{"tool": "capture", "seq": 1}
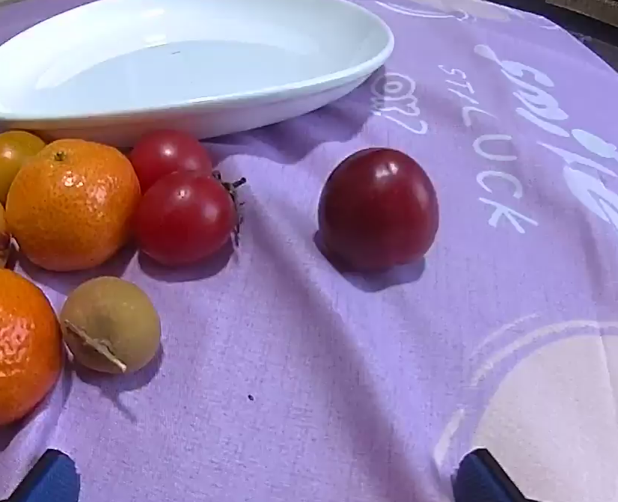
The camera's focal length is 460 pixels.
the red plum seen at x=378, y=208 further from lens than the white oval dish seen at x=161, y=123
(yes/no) no
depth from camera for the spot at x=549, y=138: About 25.6 centimeters.
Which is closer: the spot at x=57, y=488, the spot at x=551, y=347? Looks like the spot at x=57, y=488.
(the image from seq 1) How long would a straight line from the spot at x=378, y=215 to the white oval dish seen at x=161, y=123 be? Roughly 9.1 centimeters in a straight line.
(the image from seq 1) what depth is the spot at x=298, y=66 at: The depth is 27.1 centimeters.
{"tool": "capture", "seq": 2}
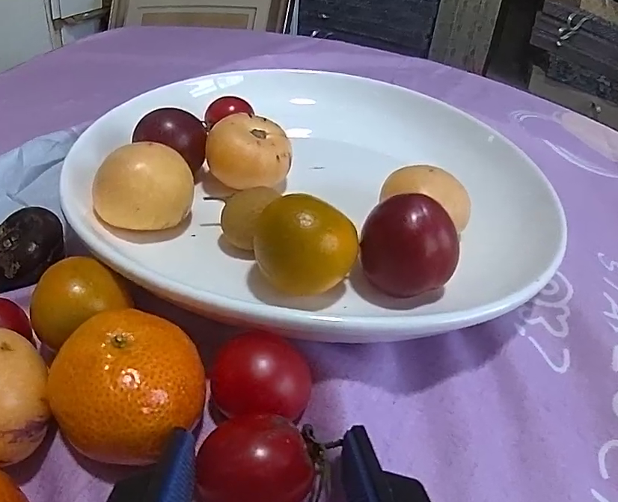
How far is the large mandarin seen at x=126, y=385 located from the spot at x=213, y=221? They're about 12.1 centimeters apart.
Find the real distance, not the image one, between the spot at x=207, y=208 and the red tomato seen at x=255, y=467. 14.9 centimeters or so.
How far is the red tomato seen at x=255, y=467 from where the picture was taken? Roughly 10.5 centimeters from the viewpoint.
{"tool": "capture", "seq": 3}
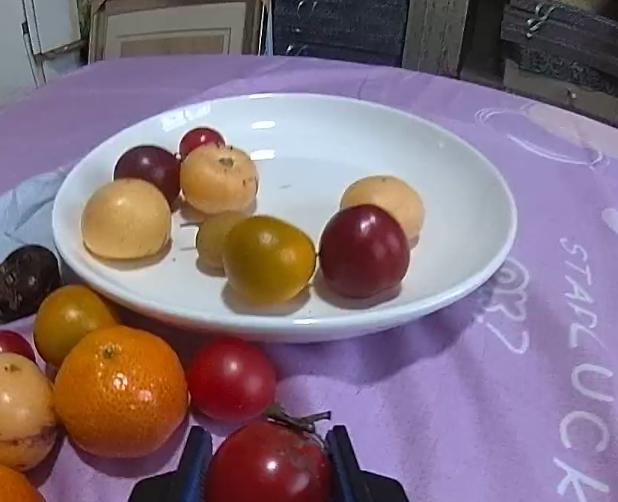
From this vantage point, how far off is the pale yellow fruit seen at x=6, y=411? Roughly 12.2 centimeters from the viewpoint.
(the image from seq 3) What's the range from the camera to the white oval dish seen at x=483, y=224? Estimated at 23.7 centimeters.
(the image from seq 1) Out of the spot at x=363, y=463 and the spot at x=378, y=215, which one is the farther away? My answer is the spot at x=378, y=215.
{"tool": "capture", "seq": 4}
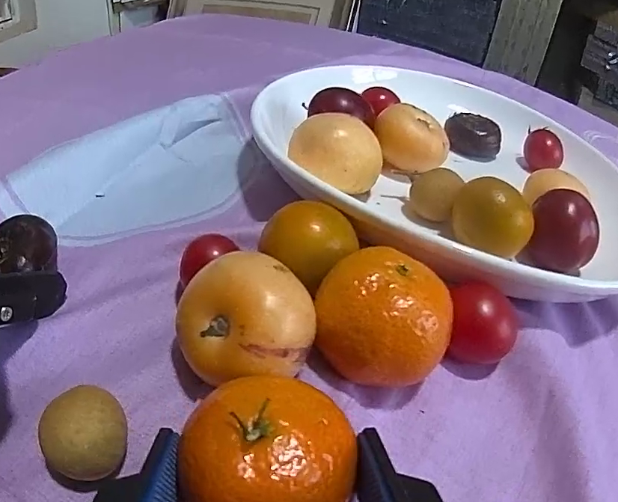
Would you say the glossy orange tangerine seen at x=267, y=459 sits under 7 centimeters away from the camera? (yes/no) no
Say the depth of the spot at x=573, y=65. The depth is 113.3 centimeters.
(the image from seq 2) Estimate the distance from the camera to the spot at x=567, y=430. Approximately 15.1 centimeters.
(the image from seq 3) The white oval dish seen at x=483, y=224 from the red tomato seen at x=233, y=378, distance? Just about 15.9 centimeters.
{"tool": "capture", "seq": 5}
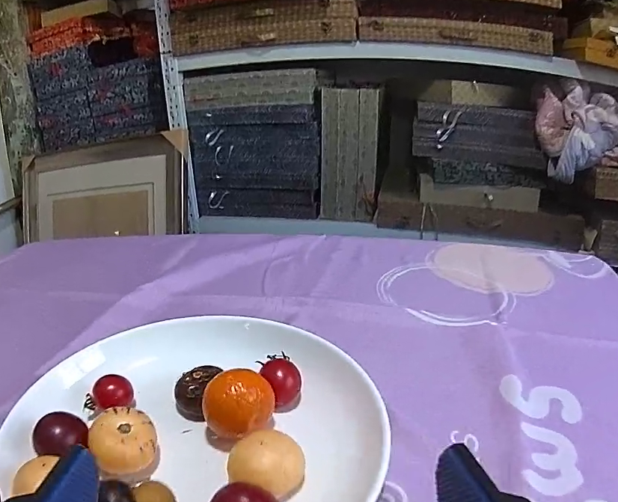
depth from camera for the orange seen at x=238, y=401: I'd say 26.2 centimeters.
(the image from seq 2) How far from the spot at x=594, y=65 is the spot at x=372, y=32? 62.9 centimeters
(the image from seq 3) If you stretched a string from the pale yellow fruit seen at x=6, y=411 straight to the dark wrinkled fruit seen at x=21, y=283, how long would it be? Close to 9.7 centimeters.
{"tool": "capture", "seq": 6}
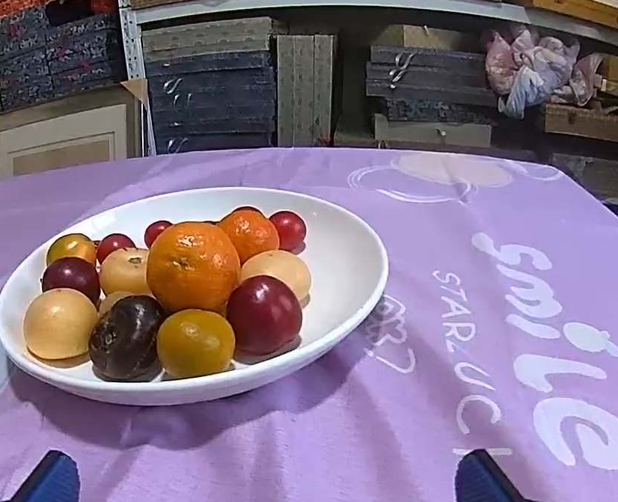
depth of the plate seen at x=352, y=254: It's about 31.7 centimeters away.
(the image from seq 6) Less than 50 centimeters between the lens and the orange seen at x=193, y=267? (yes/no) yes
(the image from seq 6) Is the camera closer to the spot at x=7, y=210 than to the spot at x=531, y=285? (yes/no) no
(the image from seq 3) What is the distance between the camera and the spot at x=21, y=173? 34.9 centimeters, roughly.
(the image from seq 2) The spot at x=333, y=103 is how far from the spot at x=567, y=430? About 26.0 centimeters apart.
